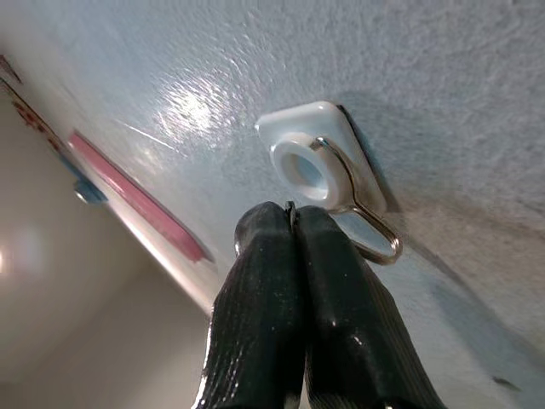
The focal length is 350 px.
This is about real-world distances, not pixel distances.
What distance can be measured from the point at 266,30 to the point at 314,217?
2.05 inches

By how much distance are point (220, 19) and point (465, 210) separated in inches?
3.37

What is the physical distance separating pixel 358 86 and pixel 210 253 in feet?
1.179

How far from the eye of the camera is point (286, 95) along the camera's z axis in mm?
102

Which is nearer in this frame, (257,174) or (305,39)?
(305,39)

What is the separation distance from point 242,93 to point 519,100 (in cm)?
8.3

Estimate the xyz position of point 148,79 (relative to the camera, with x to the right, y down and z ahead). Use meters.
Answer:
(-0.060, -0.060, 0.173)

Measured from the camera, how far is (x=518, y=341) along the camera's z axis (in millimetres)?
105

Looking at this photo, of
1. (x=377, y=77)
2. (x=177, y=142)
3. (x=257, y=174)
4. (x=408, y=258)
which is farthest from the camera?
(x=177, y=142)

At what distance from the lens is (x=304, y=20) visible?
0.080m

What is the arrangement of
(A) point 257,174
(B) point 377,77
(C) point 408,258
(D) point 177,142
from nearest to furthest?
1. (B) point 377,77
2. (C) point 408,258
3. (A) point 257,174
4. (D) point 177,142

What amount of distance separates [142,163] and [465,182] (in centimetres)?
29.7

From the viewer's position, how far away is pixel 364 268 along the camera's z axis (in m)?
0.073

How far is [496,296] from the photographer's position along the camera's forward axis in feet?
0.319

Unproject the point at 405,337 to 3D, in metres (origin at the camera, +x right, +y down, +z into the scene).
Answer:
(0.025, 0.025, 0.061)

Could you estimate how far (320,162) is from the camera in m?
0.098

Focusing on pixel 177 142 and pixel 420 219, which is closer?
pixel 420 219

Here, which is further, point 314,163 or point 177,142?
point 177,142

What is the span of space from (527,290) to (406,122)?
2.11 inches

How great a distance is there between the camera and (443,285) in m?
0.115

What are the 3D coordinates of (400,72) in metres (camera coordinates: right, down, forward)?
(0.027, -0.026, 0.071)

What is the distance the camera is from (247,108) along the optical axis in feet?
0.410

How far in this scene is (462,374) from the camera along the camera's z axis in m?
0.151
